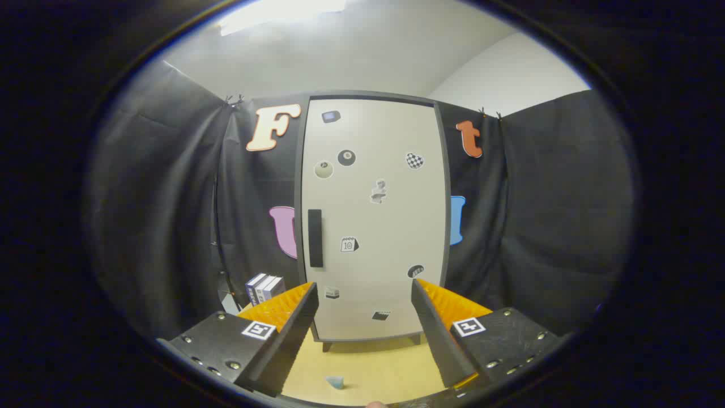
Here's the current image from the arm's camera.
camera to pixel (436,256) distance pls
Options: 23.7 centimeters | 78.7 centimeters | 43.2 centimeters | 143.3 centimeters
43.2 centimeters
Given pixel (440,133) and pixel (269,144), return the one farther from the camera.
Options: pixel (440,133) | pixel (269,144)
pixel (269,144)
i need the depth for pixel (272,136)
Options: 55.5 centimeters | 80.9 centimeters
80.9 centimeters
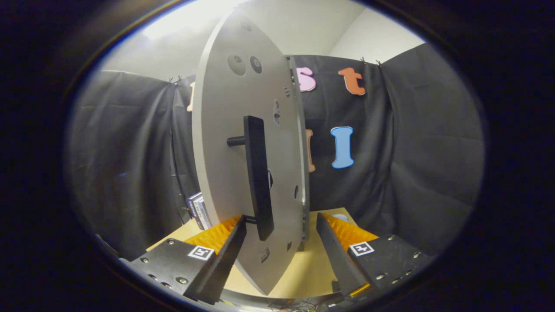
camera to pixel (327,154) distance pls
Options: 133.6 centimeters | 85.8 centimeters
85.8 centimeters
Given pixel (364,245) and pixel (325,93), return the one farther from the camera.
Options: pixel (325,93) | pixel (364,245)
pixel (325,93)
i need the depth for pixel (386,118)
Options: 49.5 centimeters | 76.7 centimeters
76.7 centimeters
